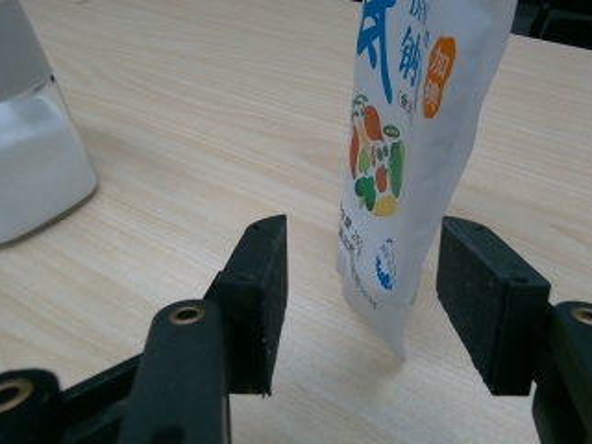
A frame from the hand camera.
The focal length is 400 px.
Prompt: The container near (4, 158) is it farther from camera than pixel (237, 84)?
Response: No

